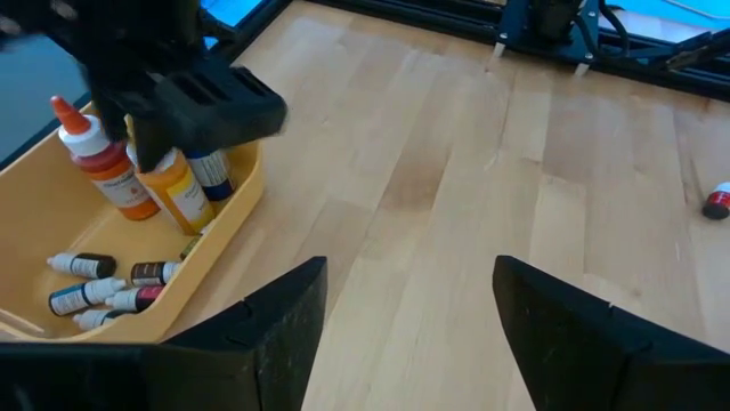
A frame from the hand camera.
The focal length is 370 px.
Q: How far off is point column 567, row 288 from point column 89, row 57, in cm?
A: Approximately 23.2 cm
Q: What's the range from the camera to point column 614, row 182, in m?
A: Approximately 0.375 m
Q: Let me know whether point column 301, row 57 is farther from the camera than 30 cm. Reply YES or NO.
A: YES
